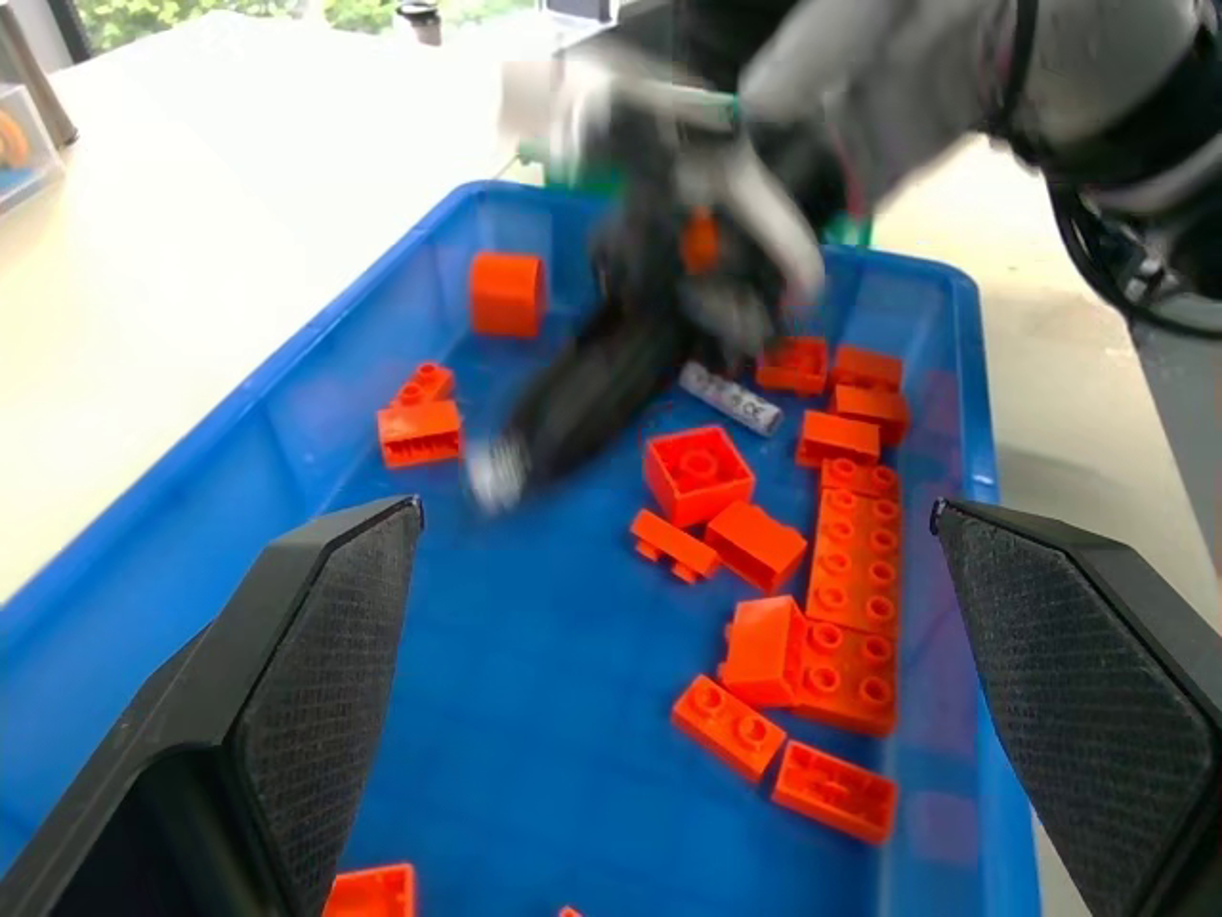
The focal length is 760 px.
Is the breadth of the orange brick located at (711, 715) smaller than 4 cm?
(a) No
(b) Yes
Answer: b
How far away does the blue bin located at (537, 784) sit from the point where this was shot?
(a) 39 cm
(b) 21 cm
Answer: b
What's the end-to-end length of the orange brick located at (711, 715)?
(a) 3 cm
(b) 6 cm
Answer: a
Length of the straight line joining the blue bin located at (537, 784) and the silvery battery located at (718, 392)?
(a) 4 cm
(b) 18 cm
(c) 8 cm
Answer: b
